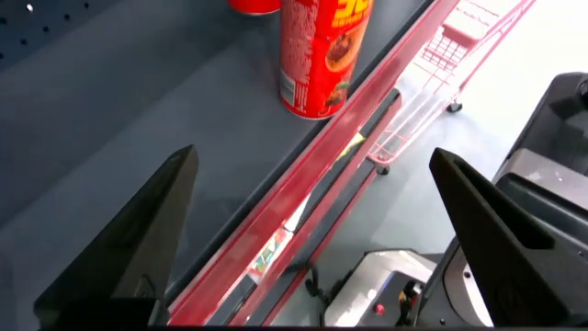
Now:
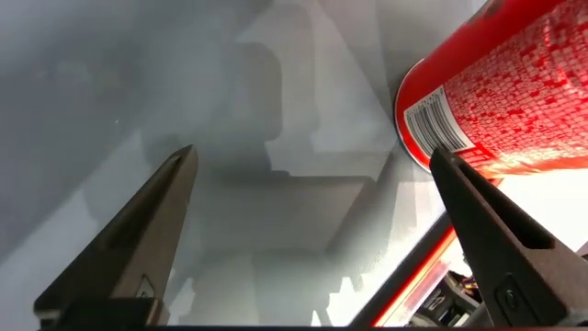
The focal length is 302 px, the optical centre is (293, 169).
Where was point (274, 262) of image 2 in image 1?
[226, 155]
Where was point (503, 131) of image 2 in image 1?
[307, 64]
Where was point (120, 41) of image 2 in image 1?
[150, 69]
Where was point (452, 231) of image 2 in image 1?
[321, 137]
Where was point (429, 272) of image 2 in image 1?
[310, 156]
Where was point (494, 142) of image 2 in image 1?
[308, 71]
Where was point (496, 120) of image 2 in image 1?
[305, 61]
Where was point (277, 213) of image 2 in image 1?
[227, 134]
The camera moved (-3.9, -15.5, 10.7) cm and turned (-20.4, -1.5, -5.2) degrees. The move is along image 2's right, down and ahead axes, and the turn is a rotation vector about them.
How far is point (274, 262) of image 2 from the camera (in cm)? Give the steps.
Match in image 1: (226, 155)
Lens distortion: small
With the camera's turn undone = (226, 155) rotated by (20.4, 1.5, 5.2) degrees = (236, 35)
Disparity in y = 35 - 262 = -227 px
Pixels from centre = 35 - 169 = -134 px
Depth = (focal length · move down - pixels from centre · move ahead) / disparity = (302 · (-15.5) - (-134) · 10.7) / (-227) = (-4681 - (-1433.8)) / (-227) = -3247.2 / (-227) = 14.3 cm
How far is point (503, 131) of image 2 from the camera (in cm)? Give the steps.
Match in image 1: (307, 64)
Lens distortion: small
With the camera's turn undone = (307, 64) rotated by (20.4, 1.5, 5.2) degrees = (336, -78)
Disparity in y = -78 - 131 = -209 px
Pixels from centre = -78 - 169 = -247 px
Depth = (focal length · move down - pixels from centre · move ahead) / disparity = (302 · (-15.5) - (-247) · 10.7) / (-209) = (-4681 - (-2642.9)) / (-209) = -2038.1 / (-209) = 9.8 cm
